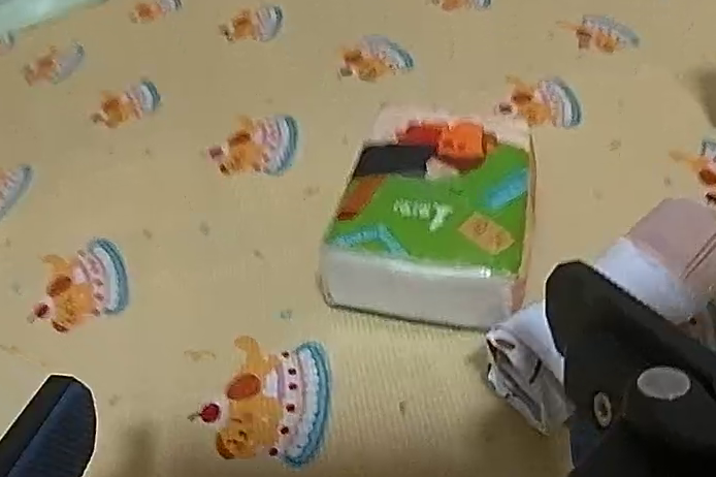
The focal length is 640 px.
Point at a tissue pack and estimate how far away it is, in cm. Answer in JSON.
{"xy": [431, 220], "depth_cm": 16.9}
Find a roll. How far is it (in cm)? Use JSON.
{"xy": [673, 254], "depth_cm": 16.4}
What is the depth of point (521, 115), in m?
0.246
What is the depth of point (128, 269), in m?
0.206
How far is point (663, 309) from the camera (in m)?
0.154
